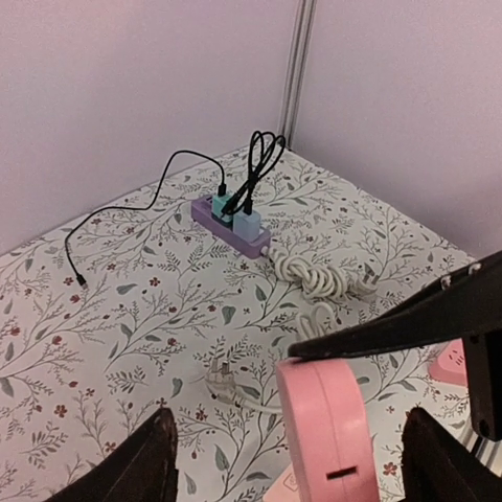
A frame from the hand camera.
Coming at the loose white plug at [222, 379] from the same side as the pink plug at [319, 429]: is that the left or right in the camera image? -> Right
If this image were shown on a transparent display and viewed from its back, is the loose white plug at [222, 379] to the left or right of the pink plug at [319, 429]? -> Right
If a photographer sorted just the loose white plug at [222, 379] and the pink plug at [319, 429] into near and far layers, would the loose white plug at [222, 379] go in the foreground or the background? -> The background
